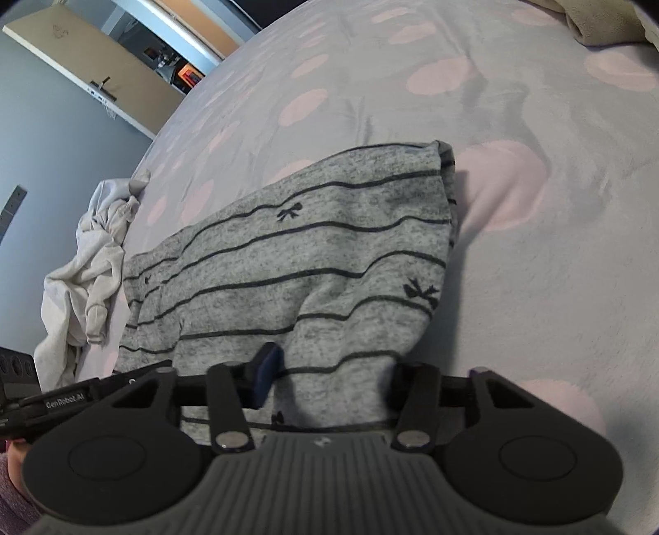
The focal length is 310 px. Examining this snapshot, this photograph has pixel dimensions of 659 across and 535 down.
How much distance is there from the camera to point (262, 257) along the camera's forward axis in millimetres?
145

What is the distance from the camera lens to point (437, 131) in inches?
7.28

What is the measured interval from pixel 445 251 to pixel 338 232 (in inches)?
1.82

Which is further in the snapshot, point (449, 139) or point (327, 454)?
point (449, 139)

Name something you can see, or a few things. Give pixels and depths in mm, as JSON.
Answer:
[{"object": "crumpled white garment", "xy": [90, 268], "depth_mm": 475}]

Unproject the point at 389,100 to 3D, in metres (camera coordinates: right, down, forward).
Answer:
(0.054, -0.156, 0.234)

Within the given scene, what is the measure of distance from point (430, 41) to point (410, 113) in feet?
0.480

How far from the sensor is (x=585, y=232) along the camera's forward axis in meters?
0.105

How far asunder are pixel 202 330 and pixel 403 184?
0.401 feet

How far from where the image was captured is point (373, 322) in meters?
0.105

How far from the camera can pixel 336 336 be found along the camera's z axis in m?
0.111

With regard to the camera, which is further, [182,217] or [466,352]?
[182,217]

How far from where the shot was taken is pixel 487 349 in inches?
4.54

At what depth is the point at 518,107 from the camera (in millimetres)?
153

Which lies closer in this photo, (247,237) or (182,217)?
(247,237)

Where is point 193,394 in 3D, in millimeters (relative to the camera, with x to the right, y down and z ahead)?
(-39, 34, 79)

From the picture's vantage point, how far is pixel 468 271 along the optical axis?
0.135m

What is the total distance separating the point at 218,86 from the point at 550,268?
3.156 ft
